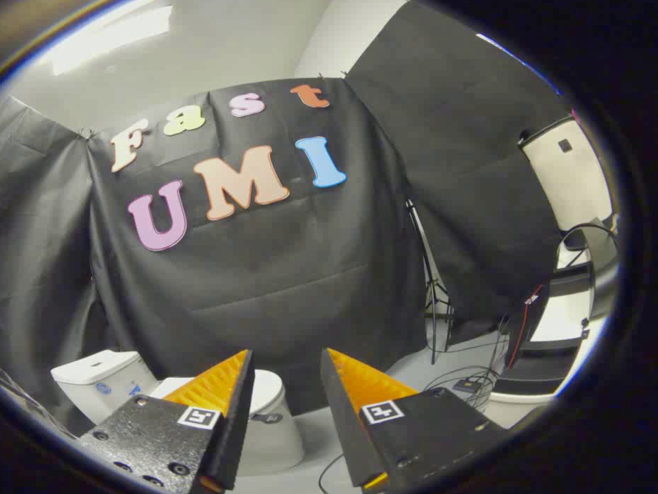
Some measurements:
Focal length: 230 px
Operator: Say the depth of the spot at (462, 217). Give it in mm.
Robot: It's 1034mm away.
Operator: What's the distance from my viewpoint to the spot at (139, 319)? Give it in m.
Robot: Depth: 0.684m.
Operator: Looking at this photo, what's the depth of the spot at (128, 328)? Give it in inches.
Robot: The camera is 24.5in from the spot at (128, 328).
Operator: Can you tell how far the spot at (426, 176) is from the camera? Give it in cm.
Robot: That's 110.5cm.
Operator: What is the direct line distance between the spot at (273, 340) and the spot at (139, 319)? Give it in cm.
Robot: Around 62.7cm.
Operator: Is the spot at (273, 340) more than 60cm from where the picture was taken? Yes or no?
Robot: yes
